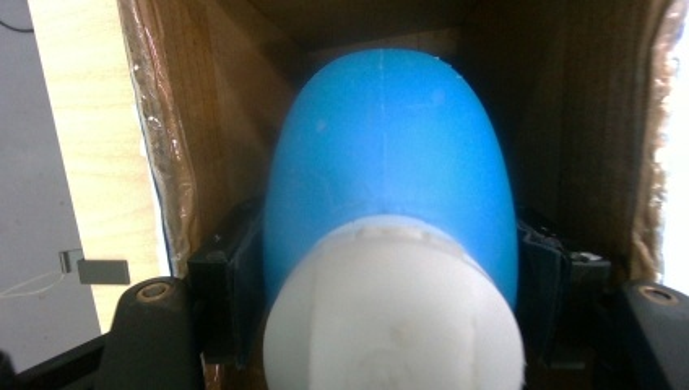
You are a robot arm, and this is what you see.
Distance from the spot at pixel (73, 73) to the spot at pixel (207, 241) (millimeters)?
279 millimeters
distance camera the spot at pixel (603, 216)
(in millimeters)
64 millimeters
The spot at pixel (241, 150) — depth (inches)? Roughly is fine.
4 inches
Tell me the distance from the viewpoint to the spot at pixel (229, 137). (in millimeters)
101 millimeters
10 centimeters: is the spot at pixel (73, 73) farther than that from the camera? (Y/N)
Y
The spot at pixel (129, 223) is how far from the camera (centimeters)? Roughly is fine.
28 centimeters
